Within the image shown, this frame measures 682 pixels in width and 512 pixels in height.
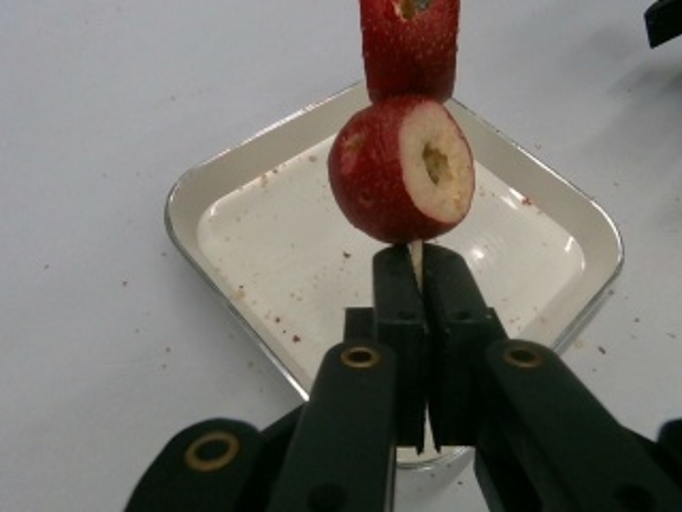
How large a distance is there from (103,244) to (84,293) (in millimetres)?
23

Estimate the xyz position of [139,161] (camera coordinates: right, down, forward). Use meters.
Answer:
(-0.094, -0.044, 0.220)

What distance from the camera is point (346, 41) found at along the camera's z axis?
0.927 feet

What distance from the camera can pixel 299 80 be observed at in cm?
25.9

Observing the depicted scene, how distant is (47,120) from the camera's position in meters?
0.231

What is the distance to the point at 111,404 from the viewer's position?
6.32 inches

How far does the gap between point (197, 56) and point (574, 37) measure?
0.248 m

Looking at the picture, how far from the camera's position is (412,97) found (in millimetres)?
83

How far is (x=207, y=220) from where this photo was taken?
0.201 meters

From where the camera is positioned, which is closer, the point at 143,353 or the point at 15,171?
the point at 143,353

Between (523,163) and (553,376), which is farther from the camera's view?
(523,163)

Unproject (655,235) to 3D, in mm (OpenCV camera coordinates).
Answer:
(153, -10, 215)

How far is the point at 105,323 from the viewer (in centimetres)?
17.6

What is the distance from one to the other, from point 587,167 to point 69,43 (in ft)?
0.960

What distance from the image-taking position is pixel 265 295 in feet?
0.600

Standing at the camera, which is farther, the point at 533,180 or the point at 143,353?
the point at 533,180

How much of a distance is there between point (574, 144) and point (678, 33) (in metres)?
0.102

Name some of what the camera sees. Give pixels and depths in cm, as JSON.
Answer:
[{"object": "shallow white square tray", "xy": [224, 229], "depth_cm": 19.9}]
